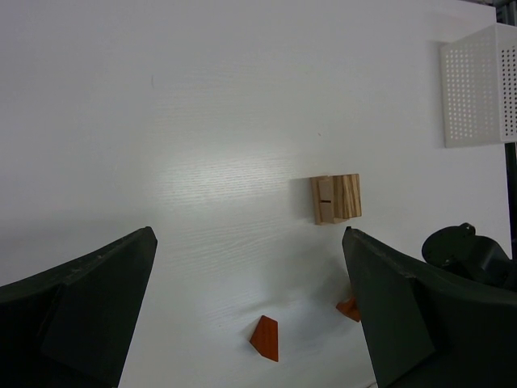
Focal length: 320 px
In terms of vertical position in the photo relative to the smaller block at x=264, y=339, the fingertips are further up.
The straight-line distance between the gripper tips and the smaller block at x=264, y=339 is 33.7 centimeters.
